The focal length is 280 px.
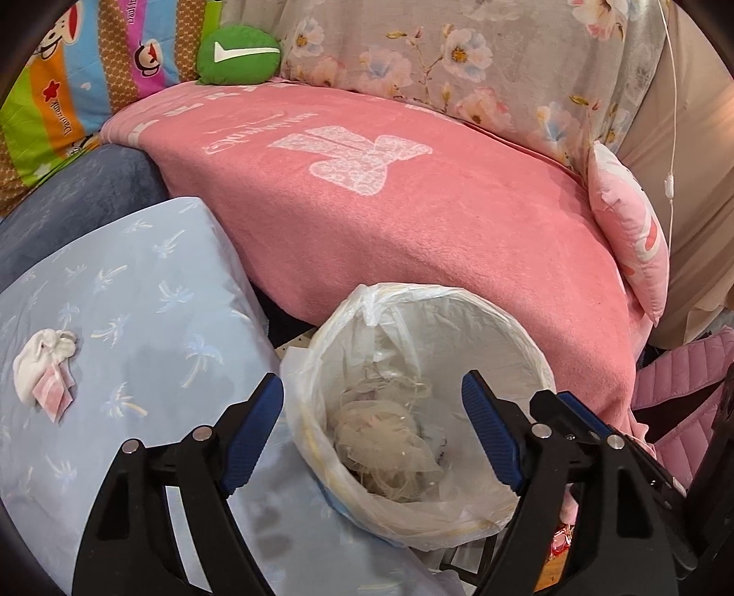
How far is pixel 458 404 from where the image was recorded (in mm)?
381

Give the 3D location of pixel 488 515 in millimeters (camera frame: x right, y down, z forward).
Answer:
(88, 164, 155)

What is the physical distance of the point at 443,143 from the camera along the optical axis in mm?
540

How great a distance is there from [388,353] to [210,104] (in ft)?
2.579

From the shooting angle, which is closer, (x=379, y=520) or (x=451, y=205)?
(x=379, y=520)

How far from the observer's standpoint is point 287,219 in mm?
363

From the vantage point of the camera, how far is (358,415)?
365mm

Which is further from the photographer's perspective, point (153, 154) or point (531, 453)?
point (153, 154)

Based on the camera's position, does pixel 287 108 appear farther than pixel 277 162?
Yes

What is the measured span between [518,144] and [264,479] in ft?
3.190

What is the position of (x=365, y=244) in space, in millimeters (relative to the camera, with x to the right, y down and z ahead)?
(-9, -67, 333)

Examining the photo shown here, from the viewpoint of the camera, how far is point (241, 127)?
0.436 m

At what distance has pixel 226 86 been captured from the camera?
682 millimetres

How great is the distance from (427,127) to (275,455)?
71.3 centimetres

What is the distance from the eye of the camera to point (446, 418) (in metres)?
0.383

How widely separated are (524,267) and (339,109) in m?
0.584

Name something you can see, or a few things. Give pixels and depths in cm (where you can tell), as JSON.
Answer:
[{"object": "round trash bin", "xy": [528, 366], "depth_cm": 27.1}, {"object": "smooth pale-blue pillow", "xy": [138, 298], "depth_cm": 22.7}, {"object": "pink wrapper", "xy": [53, 396]}, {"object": "fuzzy pink blanket", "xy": [390, 220], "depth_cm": 32.2}, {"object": "crumpled white tissue", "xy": [41, 362]}]

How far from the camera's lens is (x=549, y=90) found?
20.30 inches
